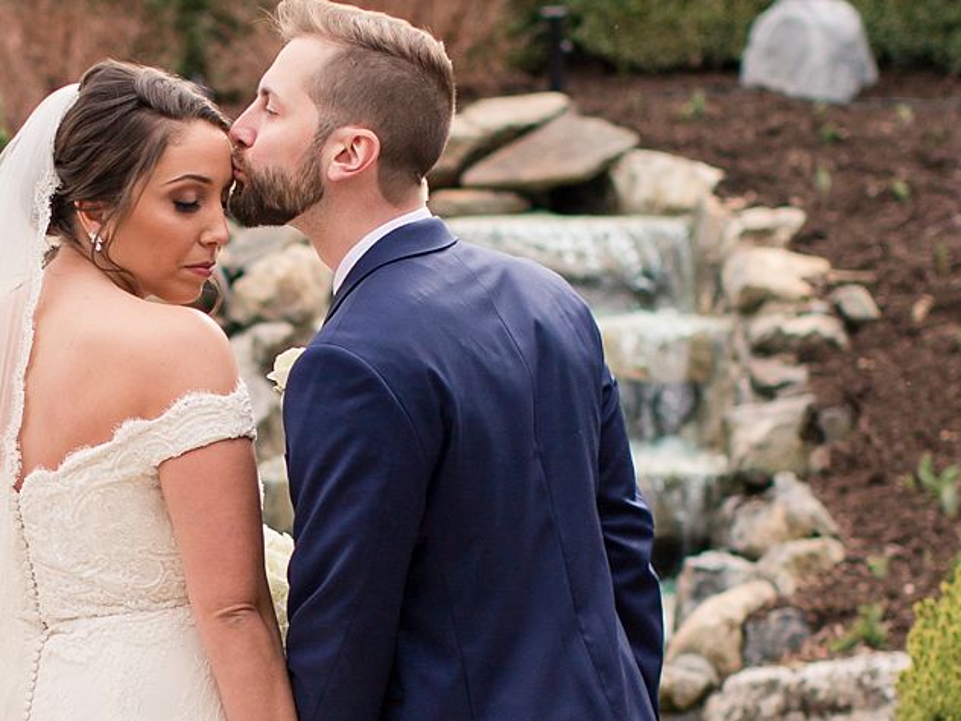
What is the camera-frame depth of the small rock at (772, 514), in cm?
893.8
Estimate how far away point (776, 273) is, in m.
10.266
